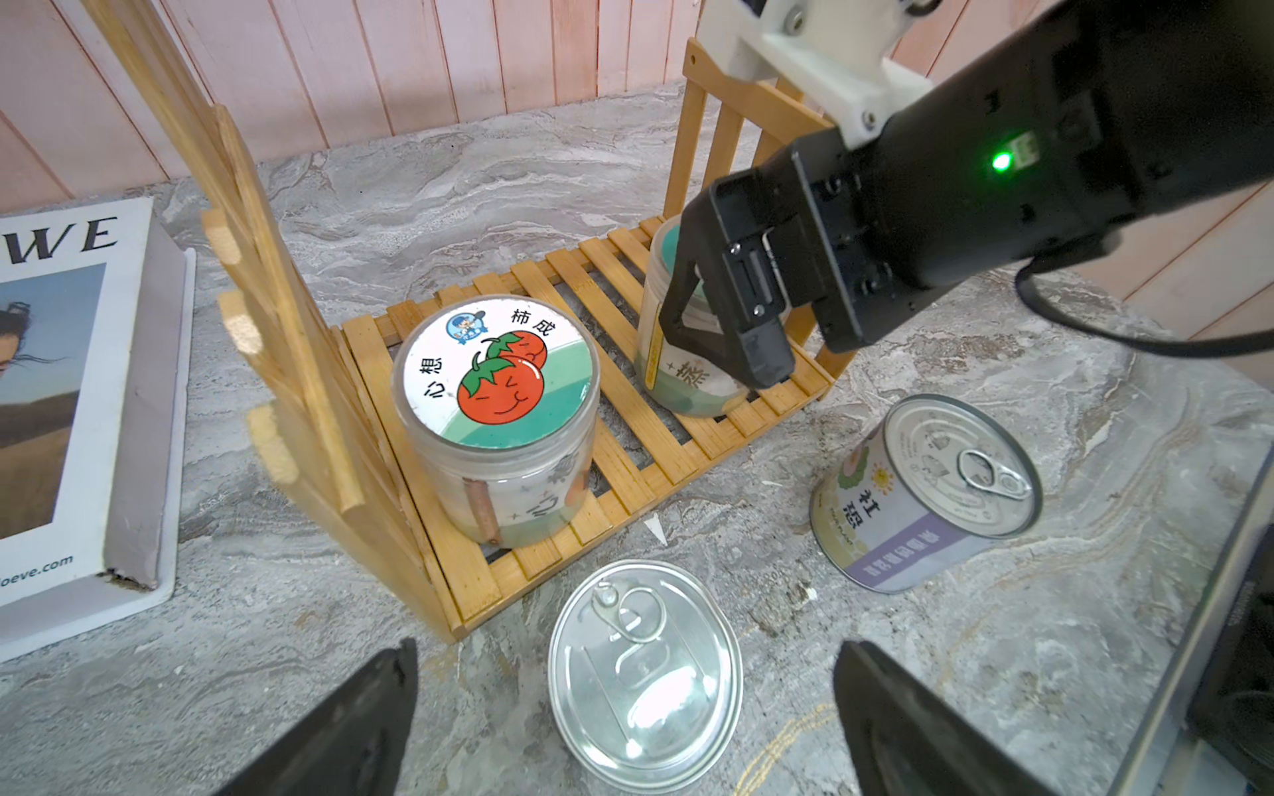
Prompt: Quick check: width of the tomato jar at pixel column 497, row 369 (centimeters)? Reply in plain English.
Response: About 7.5 centimeters.

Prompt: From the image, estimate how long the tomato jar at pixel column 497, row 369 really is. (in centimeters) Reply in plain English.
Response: It's 11.0 centimeters long.

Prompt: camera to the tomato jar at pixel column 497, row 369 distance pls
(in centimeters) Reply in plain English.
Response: It's 18.0 centimeters away.

